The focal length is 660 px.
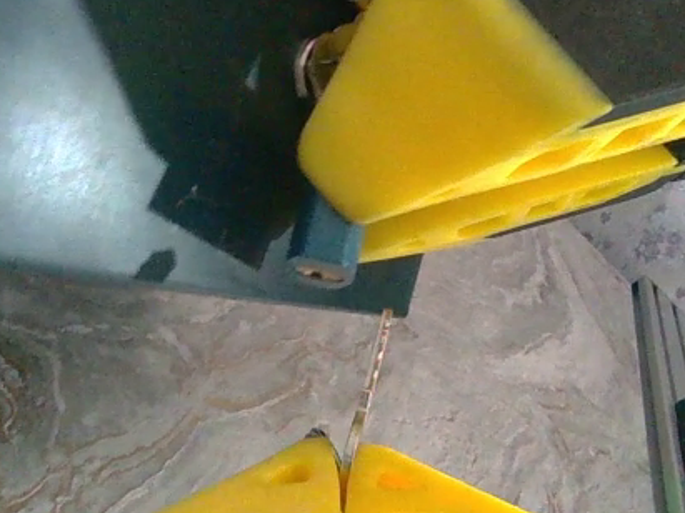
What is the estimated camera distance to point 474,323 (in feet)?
1.265

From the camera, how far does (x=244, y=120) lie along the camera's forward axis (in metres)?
0.099

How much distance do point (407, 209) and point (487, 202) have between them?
23mm

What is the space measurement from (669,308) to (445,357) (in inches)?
17.72

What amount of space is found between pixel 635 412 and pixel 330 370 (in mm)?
284

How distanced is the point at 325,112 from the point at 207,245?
27mm

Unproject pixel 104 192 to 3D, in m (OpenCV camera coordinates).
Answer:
(-0.029, -0.008, 0.079)

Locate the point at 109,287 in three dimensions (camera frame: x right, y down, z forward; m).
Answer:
(-0.081, 0.011, 0.226)

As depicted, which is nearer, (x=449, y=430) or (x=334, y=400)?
(x=334, y=400)

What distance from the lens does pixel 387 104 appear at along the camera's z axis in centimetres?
8.6

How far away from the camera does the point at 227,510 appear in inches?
2.85

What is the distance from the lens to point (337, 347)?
28.9 cm

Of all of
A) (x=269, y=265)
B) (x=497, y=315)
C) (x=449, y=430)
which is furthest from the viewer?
(x=497, y=315)

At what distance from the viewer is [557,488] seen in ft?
1.092

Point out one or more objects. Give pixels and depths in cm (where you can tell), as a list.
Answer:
- key [372,375]
- padlock [325,245]: 9.5 cm

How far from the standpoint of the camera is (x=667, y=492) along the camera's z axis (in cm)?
41.2

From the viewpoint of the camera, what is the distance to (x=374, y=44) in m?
0.085

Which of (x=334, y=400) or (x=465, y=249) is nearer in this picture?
(x=334, y=400)
